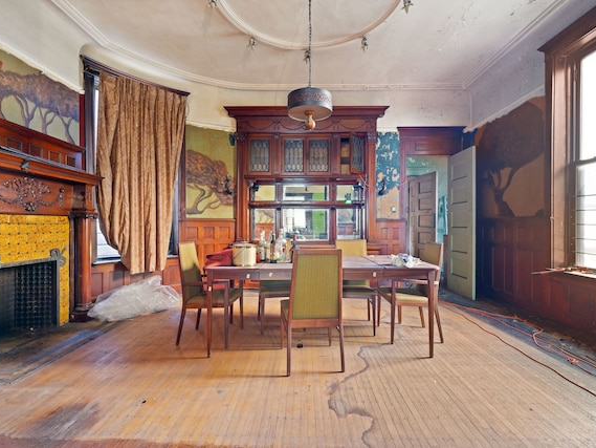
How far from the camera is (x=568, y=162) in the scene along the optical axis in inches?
123

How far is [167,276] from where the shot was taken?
14.8 feet

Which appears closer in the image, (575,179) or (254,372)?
(254,372)

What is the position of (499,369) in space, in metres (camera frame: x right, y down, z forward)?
(1.54, 1.12, 2.22)

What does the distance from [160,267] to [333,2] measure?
388 centimetres

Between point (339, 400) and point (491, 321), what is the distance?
7.96ft

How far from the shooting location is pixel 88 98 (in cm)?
373

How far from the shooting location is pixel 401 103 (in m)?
4.97

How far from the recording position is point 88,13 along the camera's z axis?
10.7ft

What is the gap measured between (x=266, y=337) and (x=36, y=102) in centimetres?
333

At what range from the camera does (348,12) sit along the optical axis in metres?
3.13

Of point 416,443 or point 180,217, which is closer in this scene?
point 416,443

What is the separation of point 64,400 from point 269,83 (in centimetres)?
465

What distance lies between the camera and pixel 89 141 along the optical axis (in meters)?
3.73

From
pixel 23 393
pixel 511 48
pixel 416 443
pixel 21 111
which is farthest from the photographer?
pixel 511 48

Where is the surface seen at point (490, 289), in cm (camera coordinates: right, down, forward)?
(284, 96, 427)

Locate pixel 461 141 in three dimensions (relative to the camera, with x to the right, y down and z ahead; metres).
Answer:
(2.81, -1.42, 4.99)

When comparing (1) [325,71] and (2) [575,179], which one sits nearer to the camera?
(2) [575,179]

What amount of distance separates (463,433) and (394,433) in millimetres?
371

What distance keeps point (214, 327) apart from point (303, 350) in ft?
3.61

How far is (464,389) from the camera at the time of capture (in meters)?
1.97

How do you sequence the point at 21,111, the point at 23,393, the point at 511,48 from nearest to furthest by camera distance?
the point at 23,393
the point at 21,111
the point at 511,48

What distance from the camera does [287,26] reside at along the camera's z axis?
3.40 meters
